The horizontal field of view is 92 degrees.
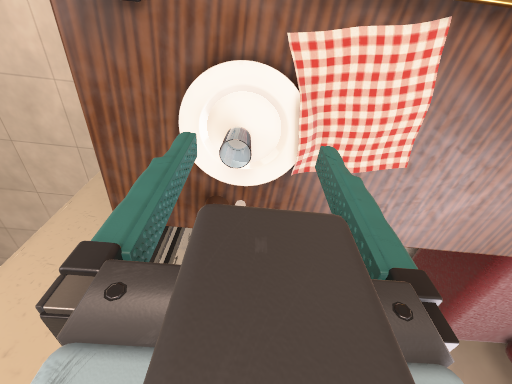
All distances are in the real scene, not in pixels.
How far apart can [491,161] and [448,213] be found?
0.153 meters

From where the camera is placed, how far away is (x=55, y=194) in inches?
61.55

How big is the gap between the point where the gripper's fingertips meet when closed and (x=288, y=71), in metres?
0.345

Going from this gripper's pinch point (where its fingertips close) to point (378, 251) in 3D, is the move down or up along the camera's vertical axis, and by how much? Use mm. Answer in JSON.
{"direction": "down", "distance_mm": 49}

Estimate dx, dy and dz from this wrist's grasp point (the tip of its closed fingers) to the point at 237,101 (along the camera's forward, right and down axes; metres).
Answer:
(0.310, -0.037, -0.146)

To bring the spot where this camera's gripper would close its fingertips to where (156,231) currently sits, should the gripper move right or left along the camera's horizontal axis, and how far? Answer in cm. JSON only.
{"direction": "left", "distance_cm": 4.1}

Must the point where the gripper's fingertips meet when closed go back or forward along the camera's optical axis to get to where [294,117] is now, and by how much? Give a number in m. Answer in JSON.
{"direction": "forward", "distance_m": 0.315}

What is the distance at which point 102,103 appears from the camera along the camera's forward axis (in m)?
0.487

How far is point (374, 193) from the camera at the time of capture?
0.602m

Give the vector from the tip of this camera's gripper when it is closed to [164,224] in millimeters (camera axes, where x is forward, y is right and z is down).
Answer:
(-56, -42, 42)

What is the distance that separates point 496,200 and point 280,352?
0.825 metres

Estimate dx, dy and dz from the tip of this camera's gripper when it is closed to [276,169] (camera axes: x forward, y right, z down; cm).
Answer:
(38.2, 4.4, -2.2)

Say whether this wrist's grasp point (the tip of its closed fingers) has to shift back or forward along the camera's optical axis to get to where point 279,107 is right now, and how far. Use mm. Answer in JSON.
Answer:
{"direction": "forward", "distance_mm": 309}

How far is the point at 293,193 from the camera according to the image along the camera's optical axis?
1.988ft

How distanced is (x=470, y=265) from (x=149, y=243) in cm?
177.1

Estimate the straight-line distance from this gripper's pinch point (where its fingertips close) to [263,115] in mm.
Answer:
348

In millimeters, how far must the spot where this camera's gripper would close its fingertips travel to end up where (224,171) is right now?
395

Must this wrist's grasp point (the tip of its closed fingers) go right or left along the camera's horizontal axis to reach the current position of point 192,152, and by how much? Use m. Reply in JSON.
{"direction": "left", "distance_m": 0.040}

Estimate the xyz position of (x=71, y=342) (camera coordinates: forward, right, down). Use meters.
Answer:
(0.048, -0.036, 0.029)

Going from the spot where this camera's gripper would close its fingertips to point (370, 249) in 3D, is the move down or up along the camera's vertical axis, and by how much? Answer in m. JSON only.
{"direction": "down", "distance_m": 0.049}
